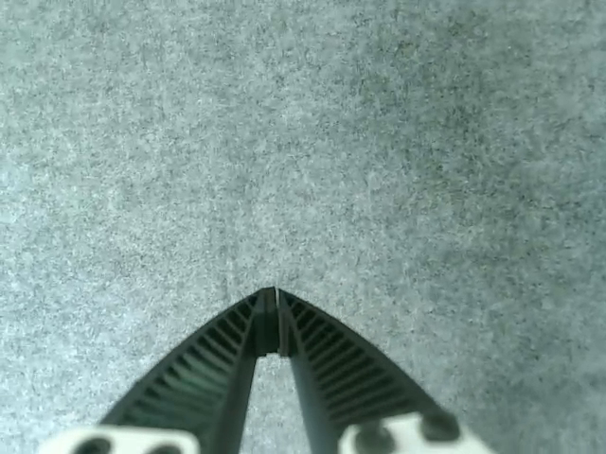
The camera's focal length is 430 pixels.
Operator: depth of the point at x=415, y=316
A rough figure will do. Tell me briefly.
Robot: It's roughly 26 cm from the lens.
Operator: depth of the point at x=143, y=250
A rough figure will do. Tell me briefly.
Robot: It's roughly 27 cm from the lens.
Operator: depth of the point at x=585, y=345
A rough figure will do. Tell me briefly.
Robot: It's roughly 25 cm from the lens.
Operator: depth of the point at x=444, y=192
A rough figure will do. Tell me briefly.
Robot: It's roughly 25 cm from the lens.
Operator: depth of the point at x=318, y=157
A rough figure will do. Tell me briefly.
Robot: It's roughly 25 cm from the lens.
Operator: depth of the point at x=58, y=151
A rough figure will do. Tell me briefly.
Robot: It's roughly 26 cm from the lens.
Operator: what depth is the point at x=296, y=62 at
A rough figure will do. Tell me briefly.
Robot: The point at x=296, y=62 sits about 25 cm away.
